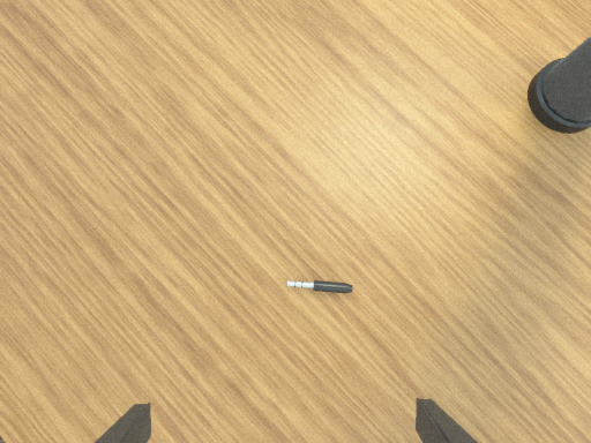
- What's the z-distance of the plug at (322, 286) from the camera?
- Around 40.0 centimetres.
- Say the depth of the spot at (468, 211).
- Approximately 42.9 centimetres.
- Measure how far the spot at (369, 350) and the plug at (322, 286) are from each other.
- 8.5 centimetres or so.
- Depth of the spot at (369, 350) from the viewer?
- About 39.9 centimetres from the camera.
